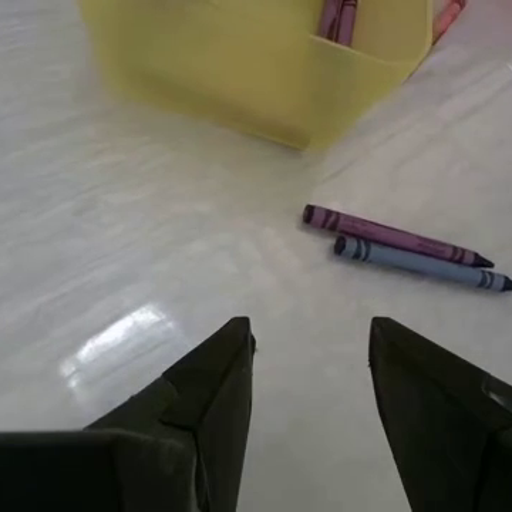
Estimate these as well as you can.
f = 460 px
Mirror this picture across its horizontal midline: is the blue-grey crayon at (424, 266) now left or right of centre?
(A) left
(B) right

B

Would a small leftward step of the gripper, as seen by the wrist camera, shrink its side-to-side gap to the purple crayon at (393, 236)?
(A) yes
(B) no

B

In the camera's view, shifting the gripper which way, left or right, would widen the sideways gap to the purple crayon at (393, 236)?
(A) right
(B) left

B

